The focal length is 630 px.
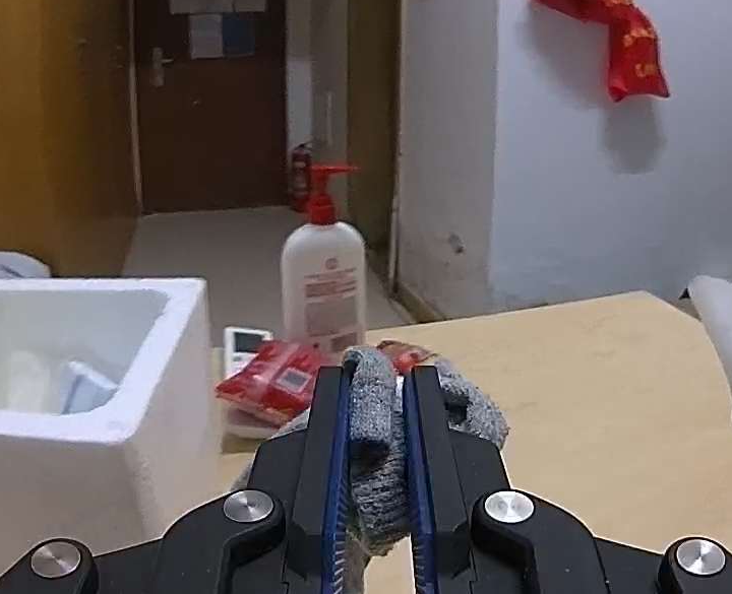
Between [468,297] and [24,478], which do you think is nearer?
[24,478]

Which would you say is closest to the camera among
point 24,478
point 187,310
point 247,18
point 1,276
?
point 24,478

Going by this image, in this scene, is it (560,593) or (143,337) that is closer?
(560,593)

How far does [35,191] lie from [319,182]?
1.325 meters

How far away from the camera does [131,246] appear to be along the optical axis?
11.228ft

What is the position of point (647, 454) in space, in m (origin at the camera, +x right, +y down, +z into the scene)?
(0.227, 0.134, 0.466)

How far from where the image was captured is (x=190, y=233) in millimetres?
3700

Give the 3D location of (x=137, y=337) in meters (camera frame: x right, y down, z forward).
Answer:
(-0.144, 0.028, 0.378)

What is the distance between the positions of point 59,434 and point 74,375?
87mm

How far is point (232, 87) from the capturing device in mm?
3933

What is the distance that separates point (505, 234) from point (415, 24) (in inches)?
36.87

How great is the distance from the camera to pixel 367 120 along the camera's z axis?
3.101m

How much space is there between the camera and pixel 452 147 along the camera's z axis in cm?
202.6

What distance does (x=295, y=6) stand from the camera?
383.9 cm

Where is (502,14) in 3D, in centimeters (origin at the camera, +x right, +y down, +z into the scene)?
(38.8, -78.8, 160.6)

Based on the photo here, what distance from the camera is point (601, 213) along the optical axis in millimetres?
1924

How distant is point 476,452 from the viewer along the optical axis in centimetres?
10.0

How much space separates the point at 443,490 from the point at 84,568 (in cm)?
5.1

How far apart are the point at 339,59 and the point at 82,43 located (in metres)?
1.581

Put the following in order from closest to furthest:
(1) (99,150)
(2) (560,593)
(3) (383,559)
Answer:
(2) (560,593), (3) (383,559), (1) (99,150)

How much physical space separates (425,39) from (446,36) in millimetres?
186

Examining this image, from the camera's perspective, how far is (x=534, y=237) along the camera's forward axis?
1885 mm

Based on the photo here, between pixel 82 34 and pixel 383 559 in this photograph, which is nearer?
pixel 383 559
